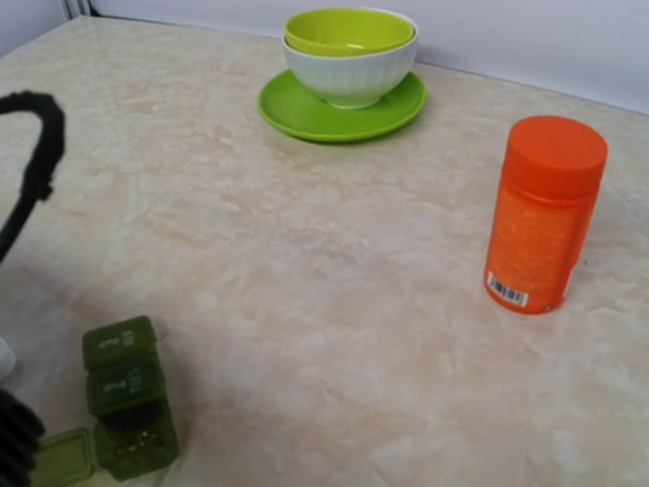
From this vantage point, how far off is the orange bottle? Measure in millimeters.
Answer: 280
Quick check: the orange bottle wider than 30 mm?
Answer: yes
Which is nearer to us in this shot, the saucer or the containers?
Answer: containers
Report the depth value at the tabletop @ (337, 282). Measure in millimeters.
Answer: 361
